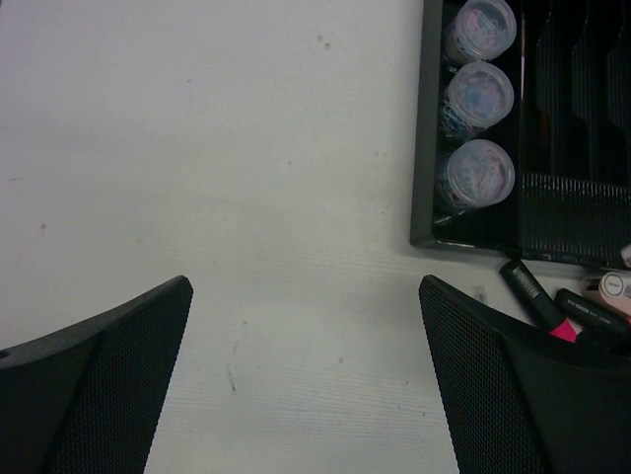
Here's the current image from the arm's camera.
The depth of pixel (137, 386) is 0.109m.
From where the picture was taken, pixel (345, 284) is about 0.356m away.
As the crow flies, pixel (387, 244) to pixel (345, 284) is 0.057m.
